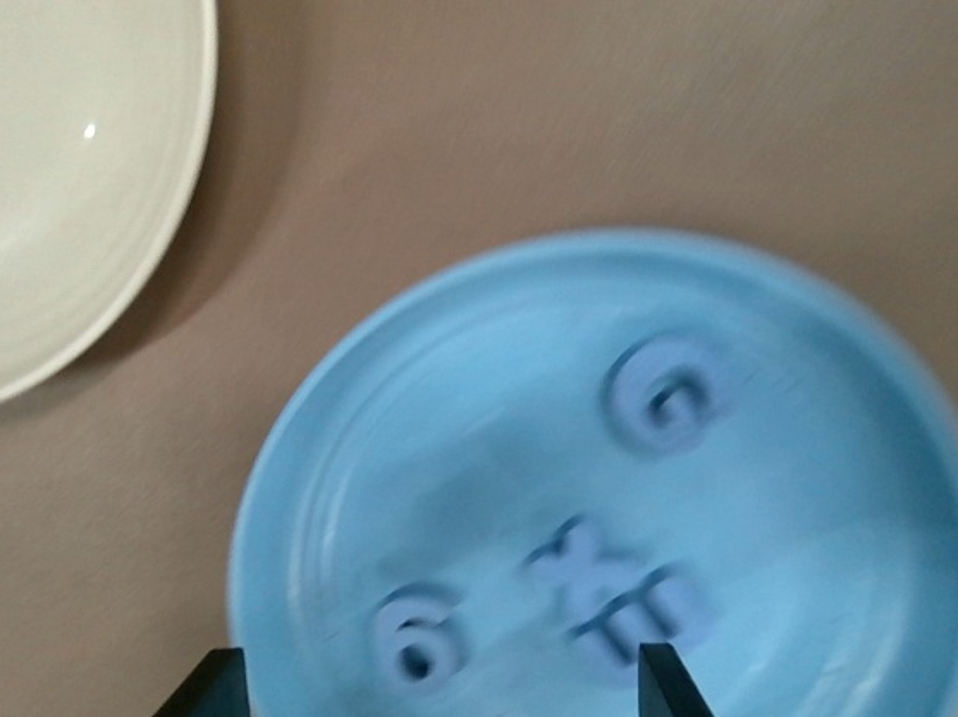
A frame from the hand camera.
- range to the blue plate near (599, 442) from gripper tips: 7.1 centimetres
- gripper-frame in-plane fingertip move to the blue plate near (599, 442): right 4.3 centimetres, up 4.9 centimetres
